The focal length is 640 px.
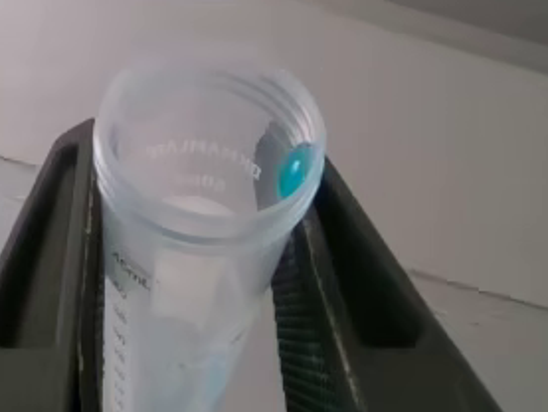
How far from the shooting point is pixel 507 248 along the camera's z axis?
1149mm

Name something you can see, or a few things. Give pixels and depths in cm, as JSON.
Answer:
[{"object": "blue tube", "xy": [188, 272], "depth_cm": 9.7}]

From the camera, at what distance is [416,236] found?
1.13m

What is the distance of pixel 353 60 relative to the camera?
0.92 m

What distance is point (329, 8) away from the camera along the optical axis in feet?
2.88

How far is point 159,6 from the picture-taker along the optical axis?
2.793ft

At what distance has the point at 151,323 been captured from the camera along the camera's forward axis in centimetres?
11.2

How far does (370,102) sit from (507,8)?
358mm

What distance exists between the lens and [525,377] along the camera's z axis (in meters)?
1.24

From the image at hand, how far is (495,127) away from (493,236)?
0.21 meters

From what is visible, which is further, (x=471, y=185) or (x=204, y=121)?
(x=471, y=185)

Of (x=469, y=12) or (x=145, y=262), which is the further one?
(x=469, y=12)

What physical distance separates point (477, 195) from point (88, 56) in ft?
2.06

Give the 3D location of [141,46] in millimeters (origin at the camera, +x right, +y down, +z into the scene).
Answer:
(-188, -228, 891)

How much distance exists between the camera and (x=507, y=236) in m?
1.13

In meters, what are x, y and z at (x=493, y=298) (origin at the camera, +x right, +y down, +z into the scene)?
(0.360, 0.154, 1.222)

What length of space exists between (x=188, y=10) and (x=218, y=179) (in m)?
0.80

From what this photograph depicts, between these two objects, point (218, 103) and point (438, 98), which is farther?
point (438, 98)
